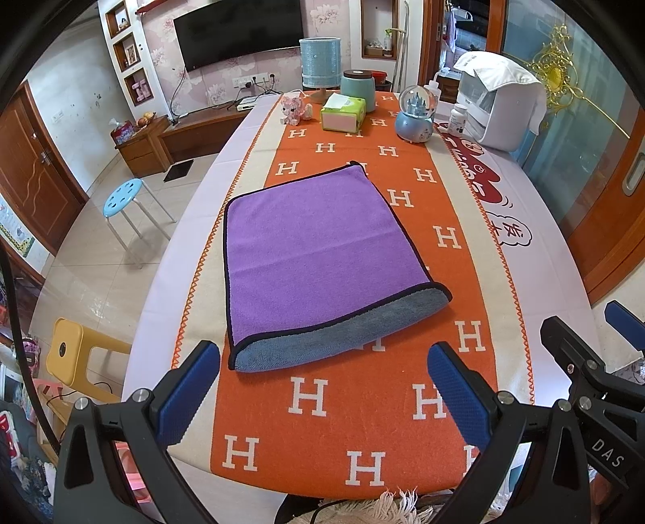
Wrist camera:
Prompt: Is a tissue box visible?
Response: yes

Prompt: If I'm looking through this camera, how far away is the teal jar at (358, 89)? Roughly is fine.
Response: 58 cm

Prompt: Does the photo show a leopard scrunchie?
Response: no

